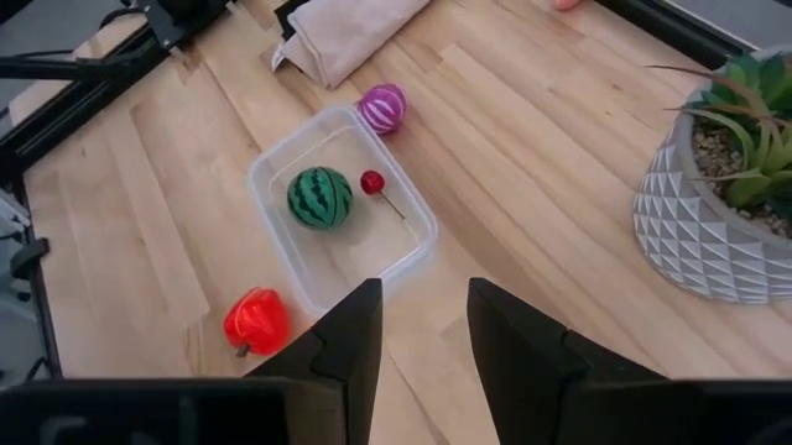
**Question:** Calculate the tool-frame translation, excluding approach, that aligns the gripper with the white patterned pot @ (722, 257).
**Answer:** 18.2 cm right and 4.4 cm down

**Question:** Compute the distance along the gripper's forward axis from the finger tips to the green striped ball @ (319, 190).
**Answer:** around 25.7 cm

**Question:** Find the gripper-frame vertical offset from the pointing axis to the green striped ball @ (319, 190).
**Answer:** 4.2 cm down

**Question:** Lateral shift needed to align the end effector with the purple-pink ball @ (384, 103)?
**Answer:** 2.1 cm left

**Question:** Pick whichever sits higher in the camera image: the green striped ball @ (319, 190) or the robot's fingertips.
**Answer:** the green striped ball @ (319, 190)

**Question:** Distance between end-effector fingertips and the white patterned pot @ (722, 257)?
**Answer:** around 22.1 cm

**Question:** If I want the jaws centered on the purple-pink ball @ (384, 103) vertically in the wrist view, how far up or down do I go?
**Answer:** 3.0 cm up

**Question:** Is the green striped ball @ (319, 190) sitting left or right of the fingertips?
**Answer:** left

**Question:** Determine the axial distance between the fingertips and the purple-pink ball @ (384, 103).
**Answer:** around 32.5 cm

